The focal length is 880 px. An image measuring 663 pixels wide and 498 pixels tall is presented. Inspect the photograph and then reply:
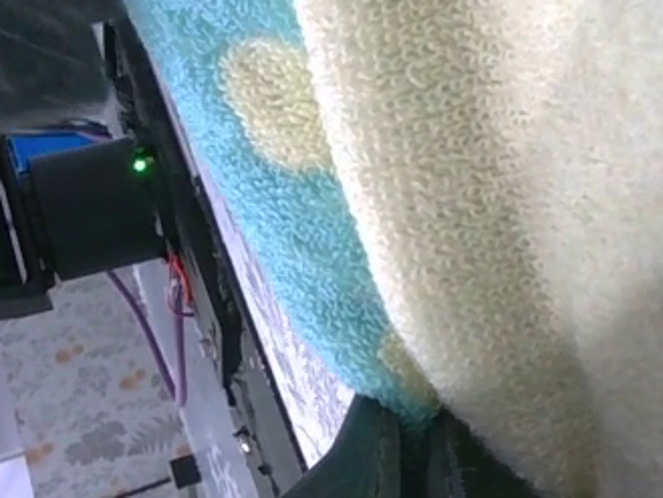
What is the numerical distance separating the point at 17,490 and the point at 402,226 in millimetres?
2356

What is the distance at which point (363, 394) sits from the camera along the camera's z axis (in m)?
0.128

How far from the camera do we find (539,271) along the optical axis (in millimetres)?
102

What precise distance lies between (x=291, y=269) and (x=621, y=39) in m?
0.062

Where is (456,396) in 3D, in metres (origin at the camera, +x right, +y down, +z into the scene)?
(0.016, 0.019, 0.108)

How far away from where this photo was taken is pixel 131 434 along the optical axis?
2.163m

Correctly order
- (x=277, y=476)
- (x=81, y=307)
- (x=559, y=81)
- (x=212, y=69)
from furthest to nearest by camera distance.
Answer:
(x=81, y=307)
(x=277, y=476)
(x=212, y=69)
(x=559, y=81)

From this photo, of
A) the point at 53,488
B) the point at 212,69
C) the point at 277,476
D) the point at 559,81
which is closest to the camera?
the point at 559,81

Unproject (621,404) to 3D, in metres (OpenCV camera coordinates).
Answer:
(0.033, 0.018, 0.097)

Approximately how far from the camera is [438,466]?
4.02 inches

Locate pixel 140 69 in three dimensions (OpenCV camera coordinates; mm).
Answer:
(-93, -88, 449)

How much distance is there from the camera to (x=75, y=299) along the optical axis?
91.37 inches

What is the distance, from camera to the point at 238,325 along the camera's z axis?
1.282ft

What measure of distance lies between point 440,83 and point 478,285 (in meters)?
0.024

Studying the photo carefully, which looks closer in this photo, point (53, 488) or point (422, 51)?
point (422, 51)

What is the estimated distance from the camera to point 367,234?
0.109 metres

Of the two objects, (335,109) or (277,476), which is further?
(277,476)

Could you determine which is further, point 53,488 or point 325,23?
point 53,488

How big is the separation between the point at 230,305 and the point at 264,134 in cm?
27.6

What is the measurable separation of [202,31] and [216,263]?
0.287 metres

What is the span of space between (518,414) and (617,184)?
3.5 cm

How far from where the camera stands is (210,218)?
1.290 ft

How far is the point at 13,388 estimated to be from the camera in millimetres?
2231
